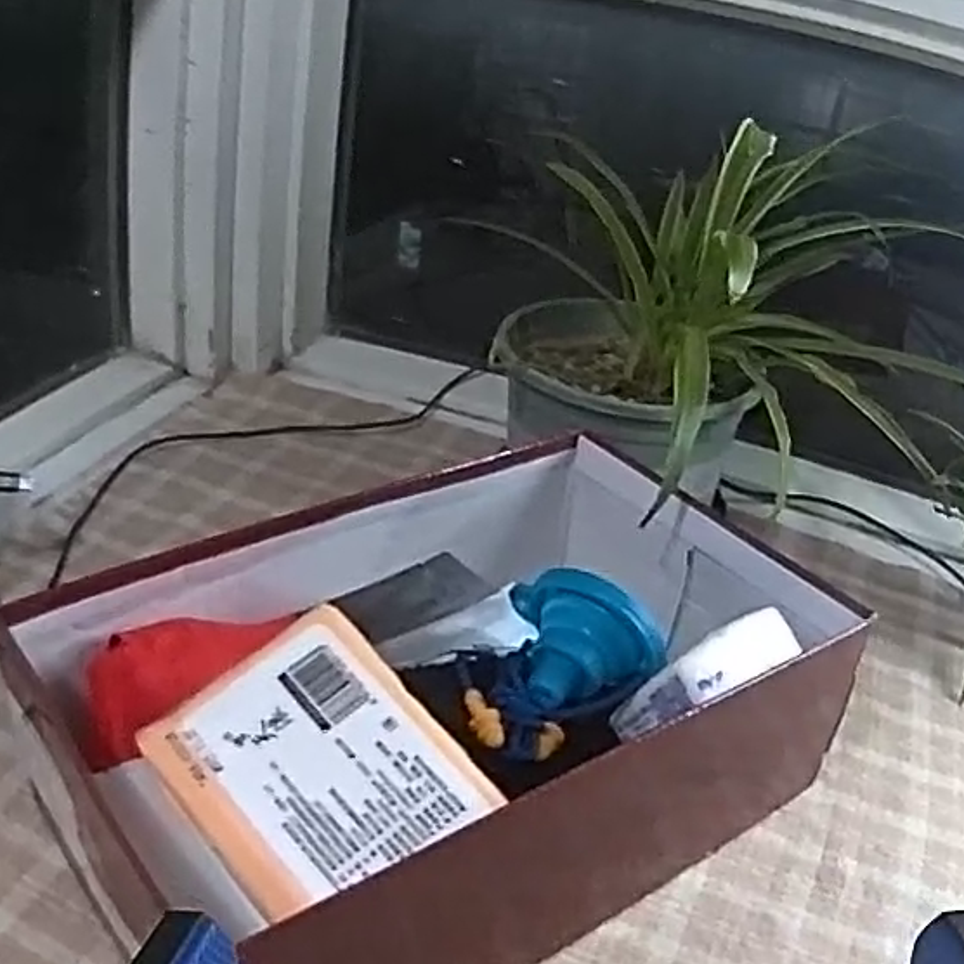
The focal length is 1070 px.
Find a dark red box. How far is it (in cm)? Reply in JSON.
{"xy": [579, 859], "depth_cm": 36.8}
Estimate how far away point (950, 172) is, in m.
0.576
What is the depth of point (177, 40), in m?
0.578
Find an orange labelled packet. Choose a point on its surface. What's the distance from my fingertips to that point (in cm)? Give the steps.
Where the fingertips would meet: pixel (575, 920), depth: about 13.1 cm
Orange labelled packet: pixel (319, 760), depth: about 33.6 cm
Forward = object depth - fingertip depth = 33.6 - 13.1 = 20.5 cm
Right of the fingertips: about -8.2 cm
Down from the fingertips: about 0.3 cm
Distance = sqrt(forward^2 + right^2 + down^2) = sqrt(20.5^2 + (-8.2)^2 + 0.3^2) = 22.1 cm
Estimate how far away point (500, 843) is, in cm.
32.4
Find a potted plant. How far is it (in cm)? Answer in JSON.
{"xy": [683, 352], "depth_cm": 48.5}
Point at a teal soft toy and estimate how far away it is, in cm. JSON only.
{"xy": [588, 638], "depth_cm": 42.4}
